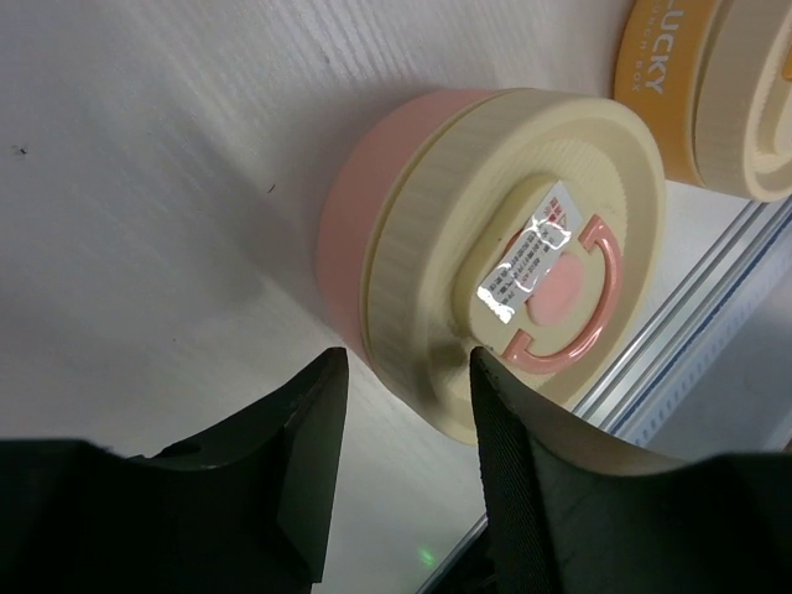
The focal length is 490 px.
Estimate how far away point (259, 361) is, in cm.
17.6
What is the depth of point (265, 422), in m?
0.09
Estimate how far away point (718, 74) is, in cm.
18.7
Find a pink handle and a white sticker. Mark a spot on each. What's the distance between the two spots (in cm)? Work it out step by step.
Pink handle: pixel (598, 234), depth: about 15.7 cm
White sticker: pixel (535, 253), depth: about 14.0 cm
Gap across the image: about 2.7 cm
Depth gap = 15.7 - 14.0 = 1.7 cm
Straight-line distance = sqrt(gap across the image^2 + depth gap^2) = sqrt(2.7^2 + 1.7^2) = 3.2 cm
